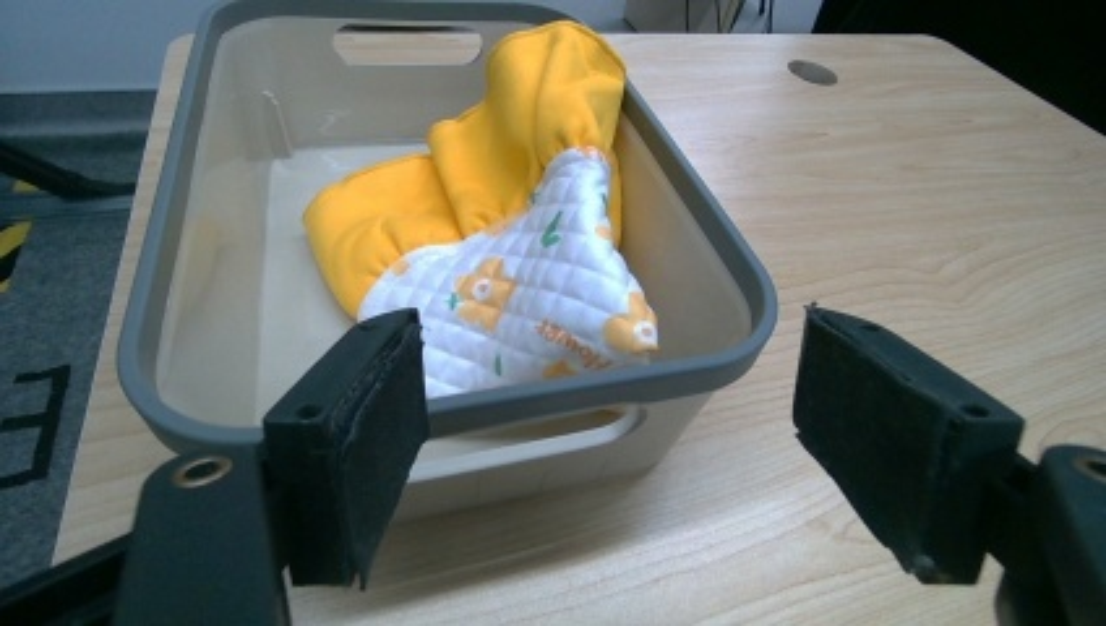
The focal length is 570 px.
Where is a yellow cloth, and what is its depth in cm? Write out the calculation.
Position in the image: (421, 202)
Endpoints: (306, 211), (617, 122)
Size in the image = sqrt((617 - 306)^2 + (211 - 122)^2) = 323 px
Physical size ≈ 15.5 cm
Depth = focal length * physical size / size in the image = 570 * 15.5 / 323 = 27.4 cm
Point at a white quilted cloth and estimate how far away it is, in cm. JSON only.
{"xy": [523, 293], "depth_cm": 21.5}
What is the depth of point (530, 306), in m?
0.207
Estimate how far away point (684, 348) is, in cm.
23.7
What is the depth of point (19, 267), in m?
0.999
